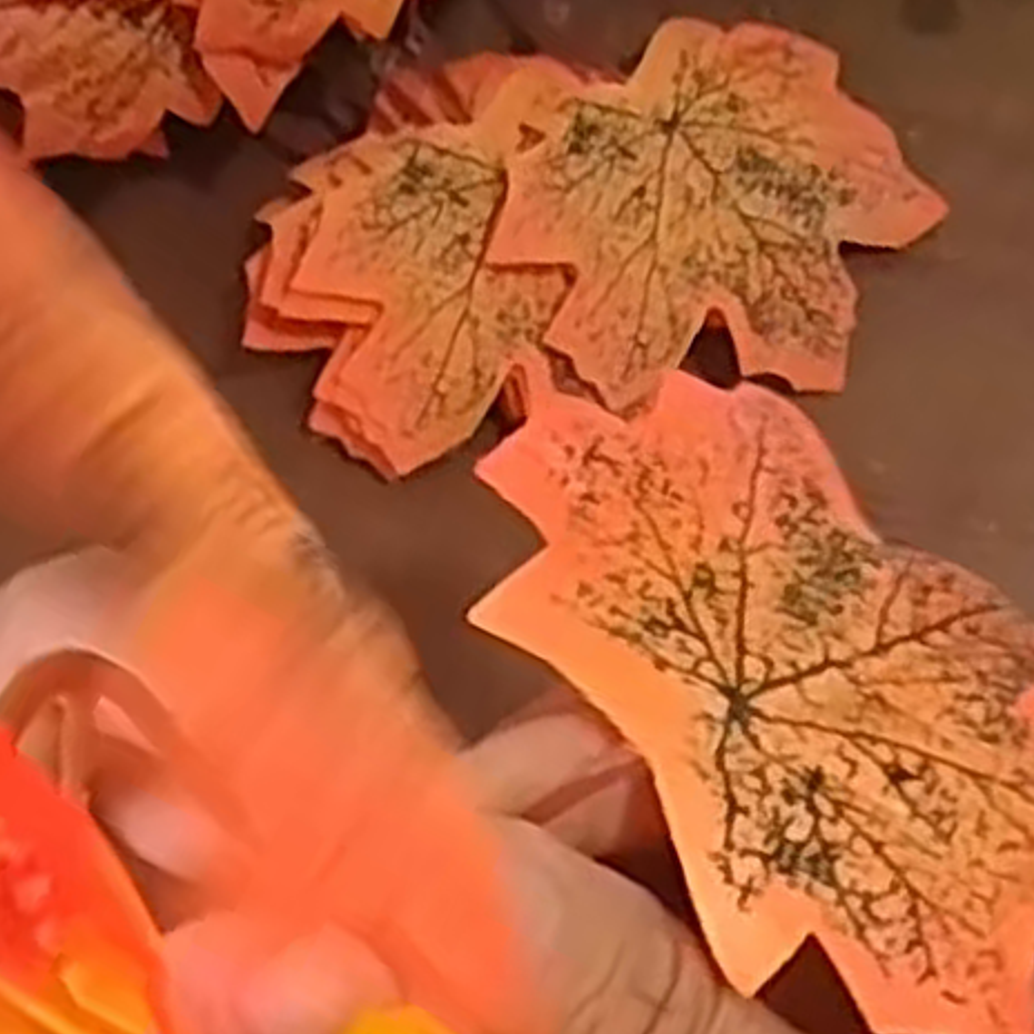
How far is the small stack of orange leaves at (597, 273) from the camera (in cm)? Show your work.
Edge pixels: (243, 332), (942, 196)
True span ≈ 14.8 cm
Span in the image = √((942 - 243)² + (332 - 196)²) = 712 px
Focal length ≈ 1610 px
Distance from the camera = focal length × true span / span in the image = 1610 × 14.8 / 712 = 33.5 cm
